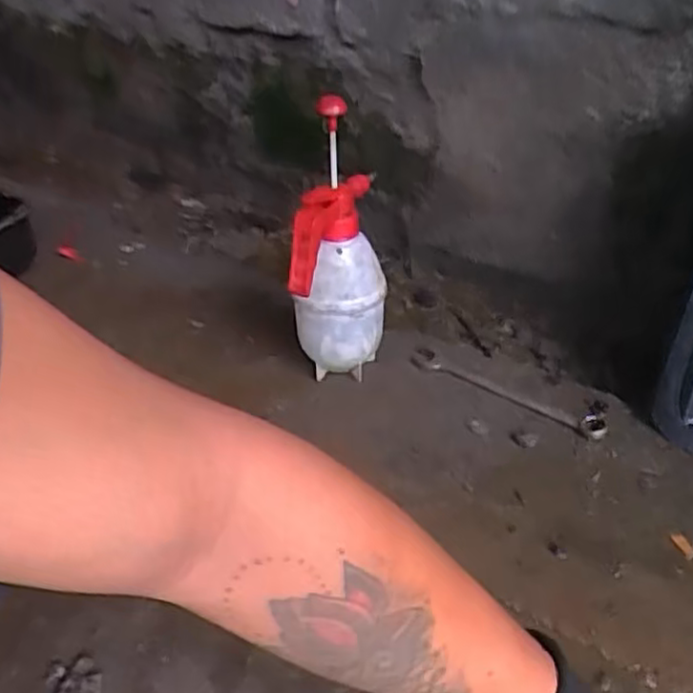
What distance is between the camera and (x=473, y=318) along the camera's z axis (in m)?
1.137

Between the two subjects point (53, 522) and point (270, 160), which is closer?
point (53, 522)

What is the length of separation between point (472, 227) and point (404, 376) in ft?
1.034

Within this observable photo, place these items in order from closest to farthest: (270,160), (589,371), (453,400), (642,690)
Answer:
(642,690) → (453,400) → (589,371) → (270,160)

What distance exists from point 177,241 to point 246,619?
1.122 m

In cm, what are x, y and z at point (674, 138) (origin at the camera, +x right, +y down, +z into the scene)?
(44.2, -28.0, 96.6)

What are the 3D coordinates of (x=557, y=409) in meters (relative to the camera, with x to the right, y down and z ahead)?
(0.252, 0.076, 0.854)

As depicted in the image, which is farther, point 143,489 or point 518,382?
point 518,382

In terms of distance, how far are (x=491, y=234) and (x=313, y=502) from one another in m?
0.925

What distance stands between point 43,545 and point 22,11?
171.2 cm

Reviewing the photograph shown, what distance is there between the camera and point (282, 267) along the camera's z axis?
127.2 centimetres

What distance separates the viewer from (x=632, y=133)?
97.3 centimetres

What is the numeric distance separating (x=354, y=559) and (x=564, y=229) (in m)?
0.934

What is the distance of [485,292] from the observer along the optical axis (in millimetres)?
1229

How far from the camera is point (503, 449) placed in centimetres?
82.9

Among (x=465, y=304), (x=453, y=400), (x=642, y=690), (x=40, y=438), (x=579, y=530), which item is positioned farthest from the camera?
(x=465, y=304)

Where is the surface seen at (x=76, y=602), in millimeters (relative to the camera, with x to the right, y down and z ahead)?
(-242, 230, 643)

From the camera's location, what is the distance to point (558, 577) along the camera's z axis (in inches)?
26.11

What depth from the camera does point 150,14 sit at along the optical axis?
135.0 centimetres

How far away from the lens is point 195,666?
60.1cm

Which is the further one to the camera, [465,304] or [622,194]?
[465,304]

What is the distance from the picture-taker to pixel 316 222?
803mm

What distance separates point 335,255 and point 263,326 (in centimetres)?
28.3
